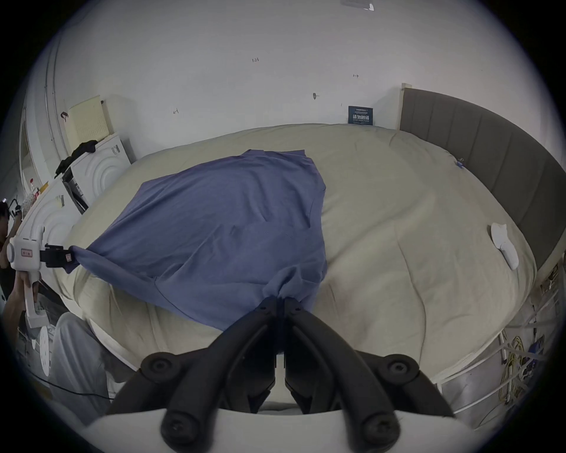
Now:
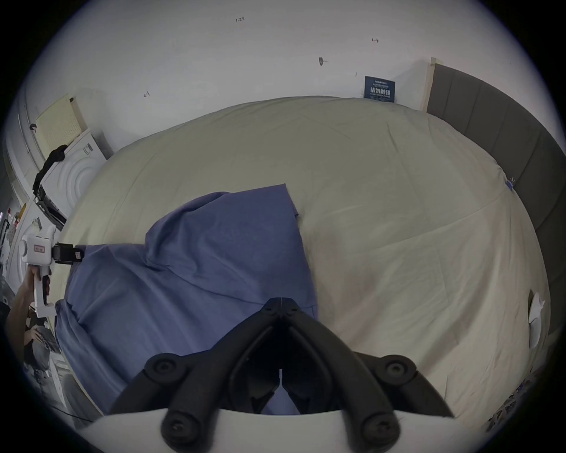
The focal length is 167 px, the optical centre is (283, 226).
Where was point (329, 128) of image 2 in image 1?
[314, 142]
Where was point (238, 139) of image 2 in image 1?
[257, 148]
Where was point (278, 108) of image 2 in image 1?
[282, 132]
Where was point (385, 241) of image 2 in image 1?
[338, 182]
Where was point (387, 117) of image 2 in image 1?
[358, 134]
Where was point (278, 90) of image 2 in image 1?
[281, 118]
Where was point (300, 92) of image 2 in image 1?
[298, 121]
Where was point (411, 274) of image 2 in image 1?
[353, 192]
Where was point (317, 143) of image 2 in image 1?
[306, 149]
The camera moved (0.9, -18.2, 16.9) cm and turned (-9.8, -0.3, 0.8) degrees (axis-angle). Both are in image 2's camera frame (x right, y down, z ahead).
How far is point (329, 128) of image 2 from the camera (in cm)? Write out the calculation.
Match in image 1: (314, 142)
Lens distortion: too large to triangulate
Depth by eye ≈ 34.6 cm
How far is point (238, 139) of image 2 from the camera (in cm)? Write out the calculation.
Match in image 1: (257, 148)
Lens distortion: too large to triangulate
Depth by eye ≈ 35.8 cm
